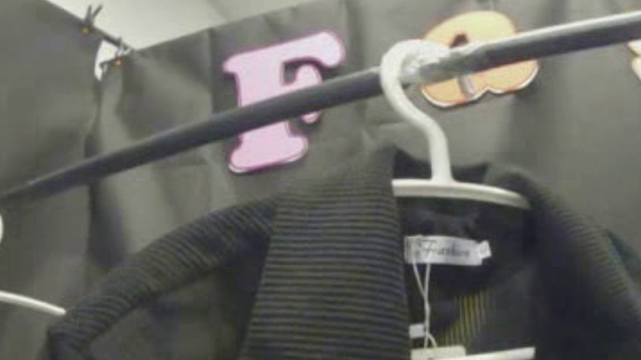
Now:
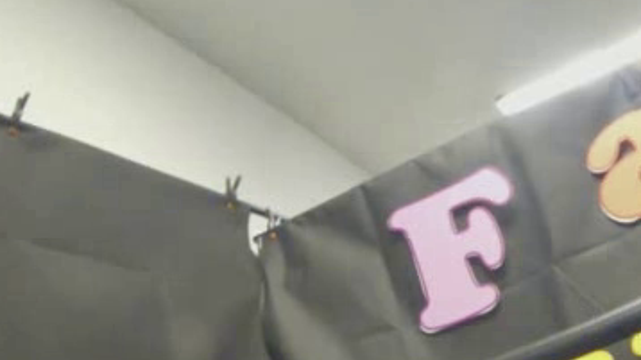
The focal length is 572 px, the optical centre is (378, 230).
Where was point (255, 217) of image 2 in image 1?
[105, 44]
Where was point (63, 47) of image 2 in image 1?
out of view
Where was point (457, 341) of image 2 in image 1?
[257, 181]
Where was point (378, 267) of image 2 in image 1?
[205, 105]
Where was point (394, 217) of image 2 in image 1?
[230, 62]
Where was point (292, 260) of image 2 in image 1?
[129, 87]
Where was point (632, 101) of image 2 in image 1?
[481, 3]
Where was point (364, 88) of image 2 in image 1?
out of view
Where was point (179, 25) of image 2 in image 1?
out of view
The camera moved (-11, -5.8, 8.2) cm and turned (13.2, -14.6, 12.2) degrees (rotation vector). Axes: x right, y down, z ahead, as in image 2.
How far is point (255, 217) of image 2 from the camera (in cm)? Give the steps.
Same point in image 1: (105, 44)
Lens distortion: too large to triangulate
Depth ≈ 163.8 cm
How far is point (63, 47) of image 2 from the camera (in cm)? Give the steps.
Same point in image 1: out of view, so can't triangulate
Depth ≈ 152.9 cm
